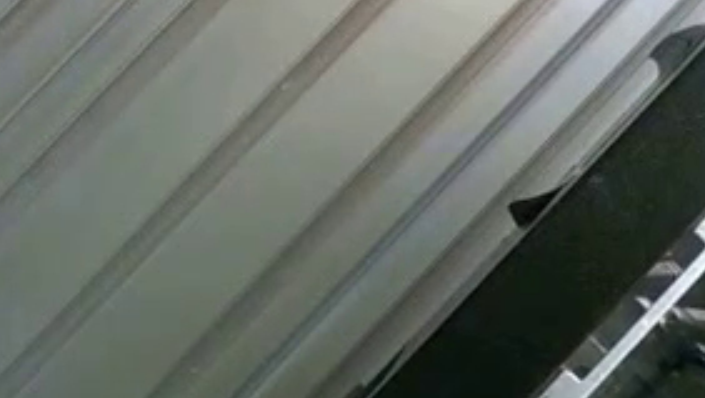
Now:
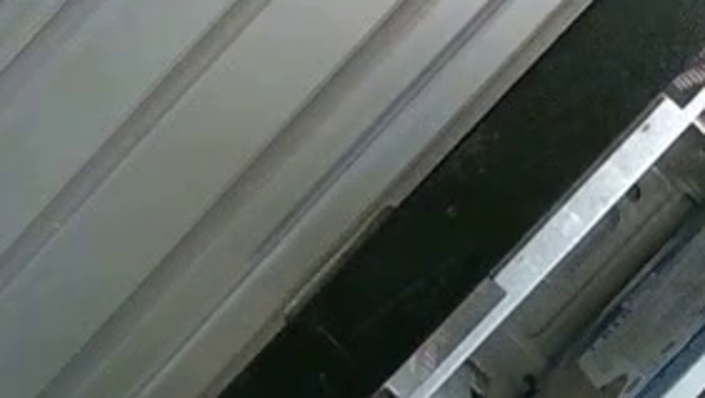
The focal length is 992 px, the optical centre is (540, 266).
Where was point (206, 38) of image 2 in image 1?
[149, 223]
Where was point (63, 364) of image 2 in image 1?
out of view
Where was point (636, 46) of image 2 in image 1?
[529, 324]
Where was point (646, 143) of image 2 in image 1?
out of view
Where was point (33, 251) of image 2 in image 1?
out of view
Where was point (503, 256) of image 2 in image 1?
out of view
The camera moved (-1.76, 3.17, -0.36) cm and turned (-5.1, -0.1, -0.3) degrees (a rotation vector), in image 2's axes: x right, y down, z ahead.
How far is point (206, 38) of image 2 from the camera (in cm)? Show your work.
Same point in image 1: (149, 223)
Lens distortion: small
Corrected for the turn = (149, 223) rotated by (5.1, 0.1, 0.3) degrees = (148, 132)
Disparity in y = 132 − 38 = 94 px
Pixels from centre = 132 − 266 = -134 px
Depth = (focal length × move down − pixels from centre × move ahead) / disparity = (992 × 3.17 − (-134) × (-0.36)) / 94 = (3144.64 − 48.24) / 94 = 3096.4 / 94 = 32.9 cm
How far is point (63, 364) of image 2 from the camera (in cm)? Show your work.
Same point in image 1: out of view, so can't triangulate
Estimated depth ≈ 33.4 cm
